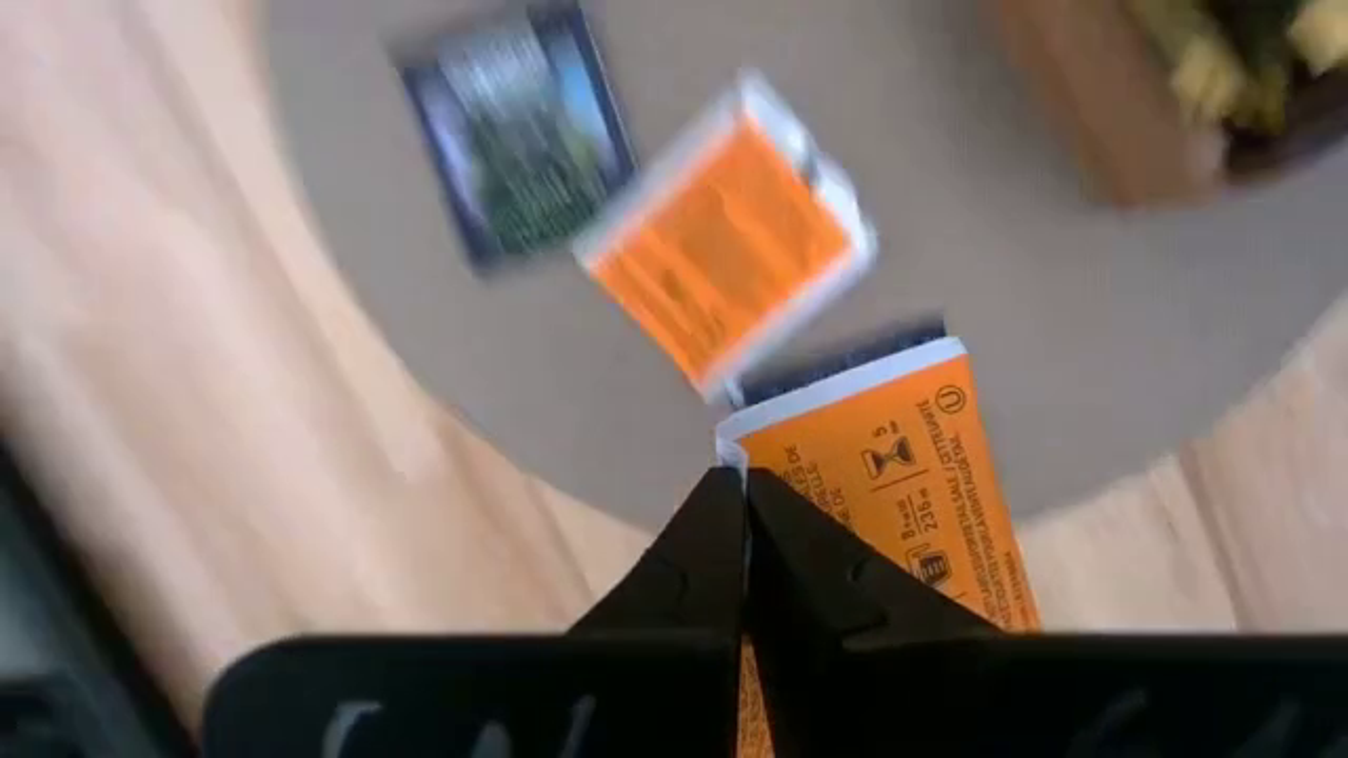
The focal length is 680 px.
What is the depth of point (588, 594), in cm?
25.3
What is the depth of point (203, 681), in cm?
27.3
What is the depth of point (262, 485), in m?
0.26
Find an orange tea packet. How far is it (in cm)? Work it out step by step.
Location: (727, 245)
Edge pixels: (640, 325), (822, 156)
Apparent span = √((822 − 640)² + (325 − 156)²) = 248 px
True span ≈ 7.9 cm
Distance from the camera = focal length × true span / apparent span = 680 × 7.9 / 248 = 21.7 cm
